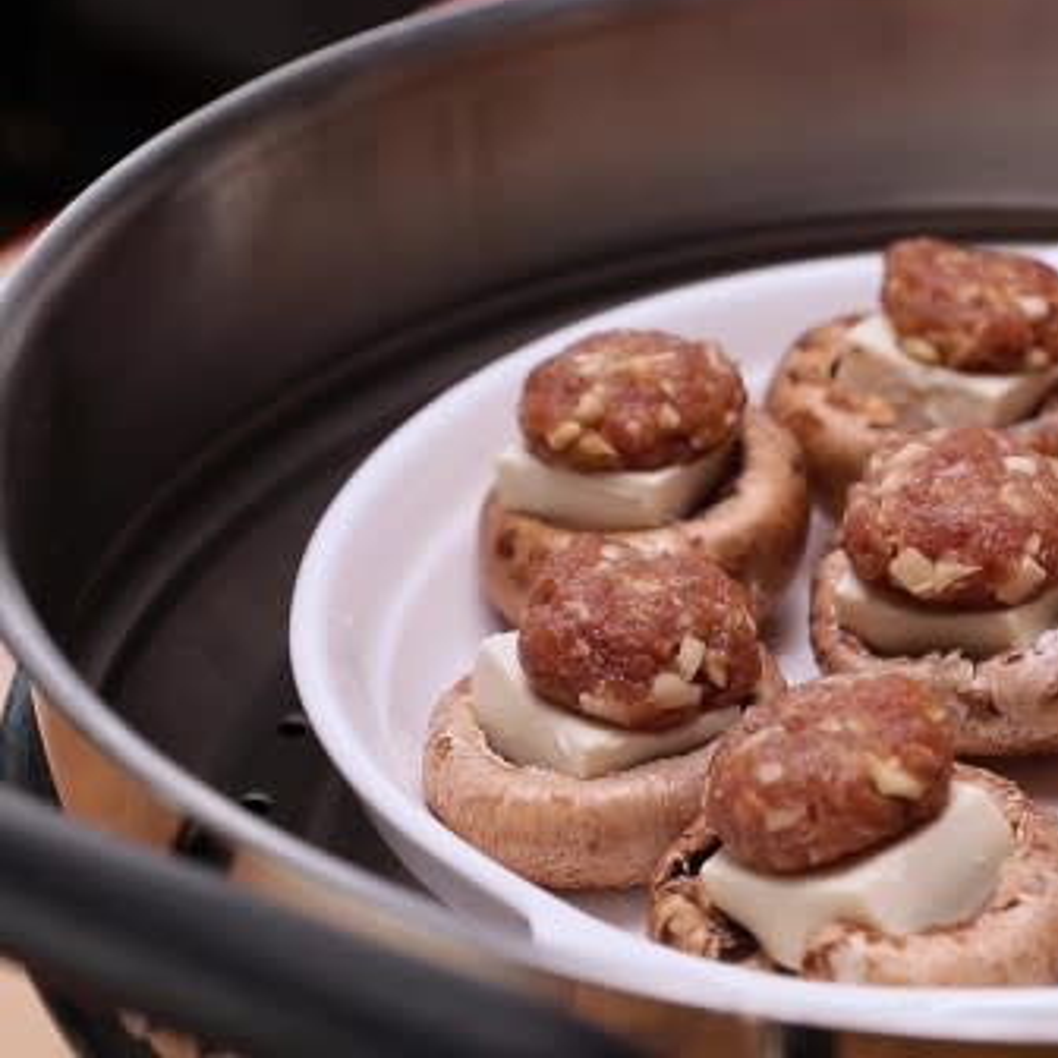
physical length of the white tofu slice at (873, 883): 3.6 cm
